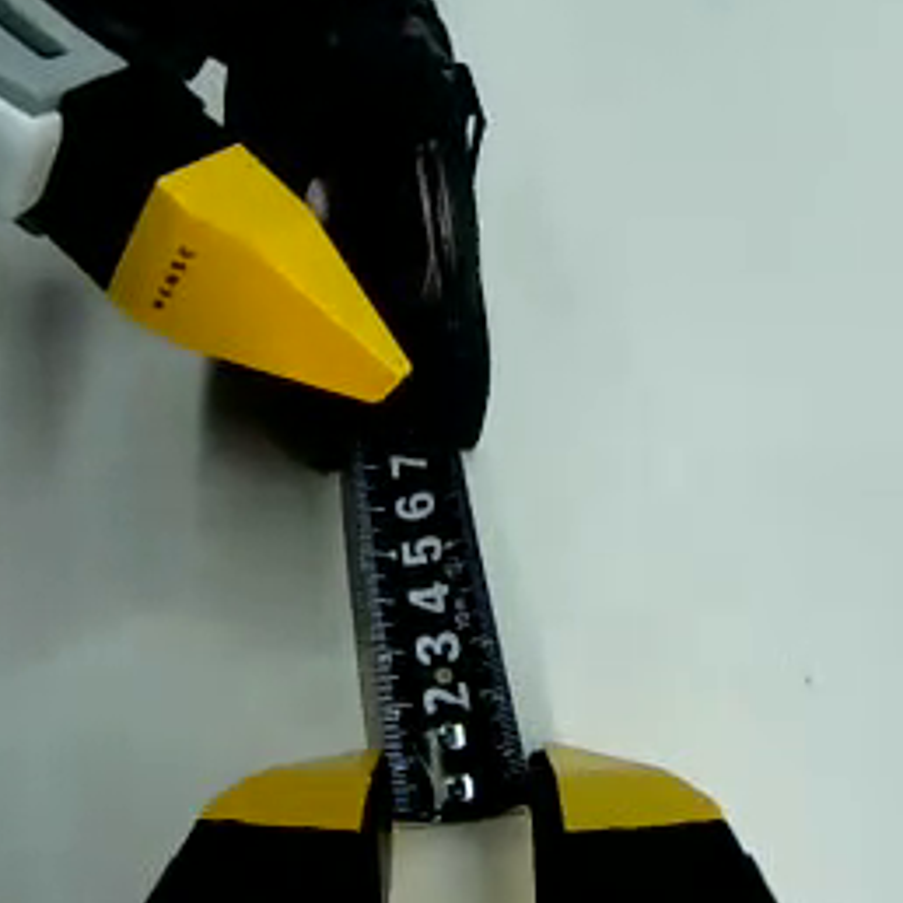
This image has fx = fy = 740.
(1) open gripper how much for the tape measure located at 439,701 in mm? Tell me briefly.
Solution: For the tape measure located at 439,701, the width is 24 mm.
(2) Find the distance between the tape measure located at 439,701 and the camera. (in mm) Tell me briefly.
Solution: The tape measure located at 439,701 sits 119 mm from the camera.
